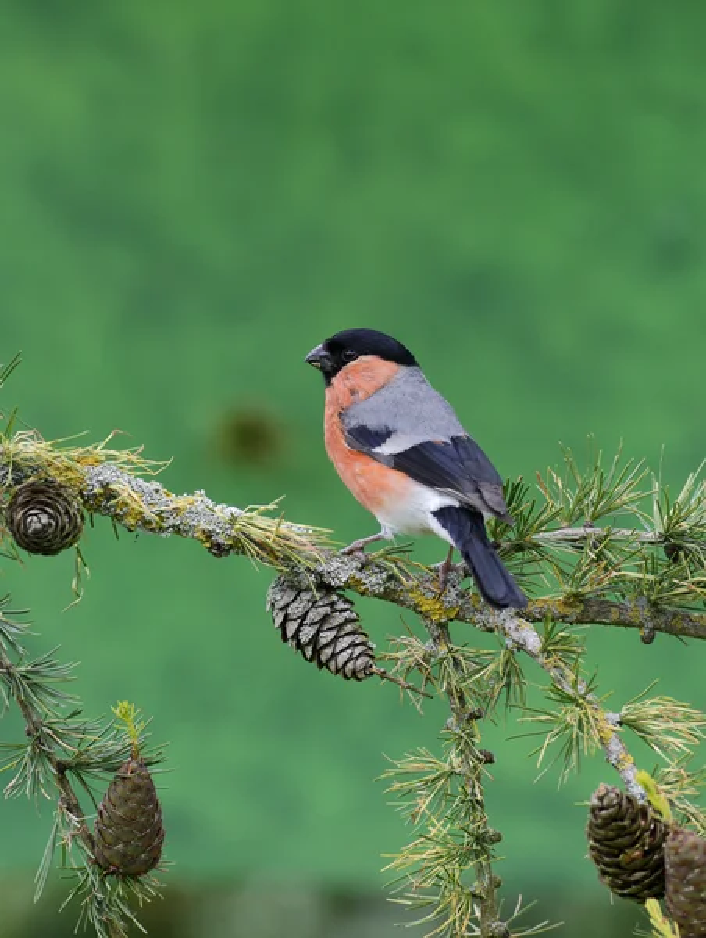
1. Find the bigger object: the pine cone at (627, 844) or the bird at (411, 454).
the bird
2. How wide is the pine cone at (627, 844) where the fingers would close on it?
roughly 27 millimeters
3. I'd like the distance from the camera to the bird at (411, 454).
roughly 1035 millimeters
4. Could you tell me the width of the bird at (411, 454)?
roughly 63 millimeters
